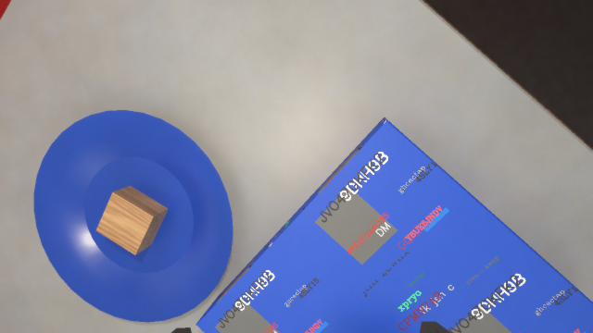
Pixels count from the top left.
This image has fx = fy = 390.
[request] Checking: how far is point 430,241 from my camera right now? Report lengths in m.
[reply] ~0.253 m
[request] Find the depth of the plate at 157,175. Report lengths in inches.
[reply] ~12.9 in
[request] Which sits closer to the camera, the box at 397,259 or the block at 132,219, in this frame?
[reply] The box
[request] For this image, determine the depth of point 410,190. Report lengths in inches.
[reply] ~9.8 in
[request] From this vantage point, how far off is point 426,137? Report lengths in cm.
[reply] ~28.5 cm
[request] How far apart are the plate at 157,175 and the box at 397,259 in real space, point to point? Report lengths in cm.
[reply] ~20.4 cm
